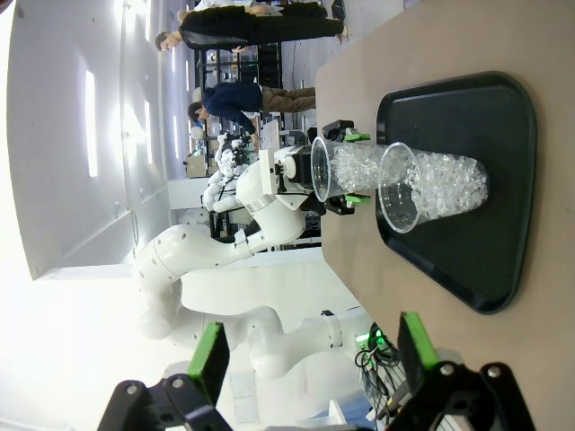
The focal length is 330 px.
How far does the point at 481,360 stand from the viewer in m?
0.367

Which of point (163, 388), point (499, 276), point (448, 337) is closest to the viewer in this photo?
point (163, 388)

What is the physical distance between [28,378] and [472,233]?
1.736 m

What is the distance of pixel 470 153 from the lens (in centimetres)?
36.6

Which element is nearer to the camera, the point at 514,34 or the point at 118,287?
the point at 514,34

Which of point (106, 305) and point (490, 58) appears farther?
point (106, 305)

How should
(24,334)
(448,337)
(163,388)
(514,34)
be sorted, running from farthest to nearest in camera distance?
(24,334)
(448,337)
(514,34)
(163,388)

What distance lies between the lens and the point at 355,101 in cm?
78.9

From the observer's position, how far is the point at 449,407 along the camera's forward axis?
8.4 cm

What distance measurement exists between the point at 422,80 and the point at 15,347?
174.9cm

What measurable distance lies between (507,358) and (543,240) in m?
0.158

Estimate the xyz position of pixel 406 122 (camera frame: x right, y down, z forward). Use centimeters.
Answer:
(22.2, -18.2, 53.0)

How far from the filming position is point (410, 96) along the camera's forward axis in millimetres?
485

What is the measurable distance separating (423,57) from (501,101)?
0.197 m

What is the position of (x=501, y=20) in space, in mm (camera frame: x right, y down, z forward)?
(236, -220, 240)

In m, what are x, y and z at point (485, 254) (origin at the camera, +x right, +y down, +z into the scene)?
(0.259, 0.036, 0.358)

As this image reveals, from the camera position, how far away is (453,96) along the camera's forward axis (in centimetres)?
38.0

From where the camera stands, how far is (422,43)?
0.422m

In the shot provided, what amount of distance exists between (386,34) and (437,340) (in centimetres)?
57.6

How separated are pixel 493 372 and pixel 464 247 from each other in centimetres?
37.9

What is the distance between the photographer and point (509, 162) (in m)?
0.293

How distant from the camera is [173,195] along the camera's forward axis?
5.502 m

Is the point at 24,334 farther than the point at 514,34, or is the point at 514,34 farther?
the point at 24,334
